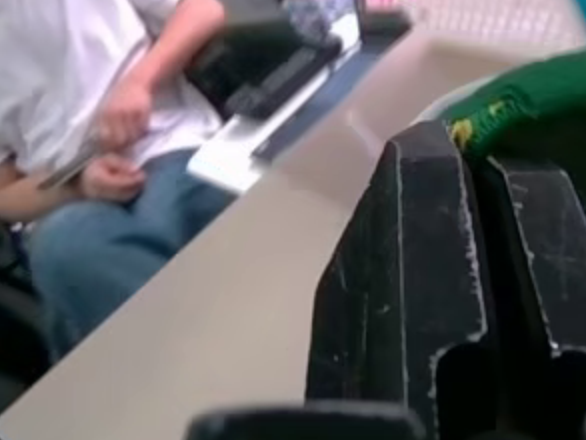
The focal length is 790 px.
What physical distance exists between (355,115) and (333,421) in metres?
0.670

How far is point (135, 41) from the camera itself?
5.957 ft

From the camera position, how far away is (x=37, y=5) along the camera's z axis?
1741mm

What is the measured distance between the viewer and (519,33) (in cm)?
54.9

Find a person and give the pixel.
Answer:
(39,79)

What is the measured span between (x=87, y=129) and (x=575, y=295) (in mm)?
1777

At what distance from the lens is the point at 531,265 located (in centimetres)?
6.8

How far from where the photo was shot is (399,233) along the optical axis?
0.071m

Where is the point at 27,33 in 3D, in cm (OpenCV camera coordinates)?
(-56.6, -40.5, 174.7)

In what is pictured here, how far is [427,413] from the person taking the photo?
0.216 feet

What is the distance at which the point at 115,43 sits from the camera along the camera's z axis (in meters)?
1.787

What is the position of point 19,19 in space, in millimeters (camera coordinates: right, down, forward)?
(-581, -433, 1740)

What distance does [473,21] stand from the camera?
0.597 meters

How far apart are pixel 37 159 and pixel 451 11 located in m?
1.389
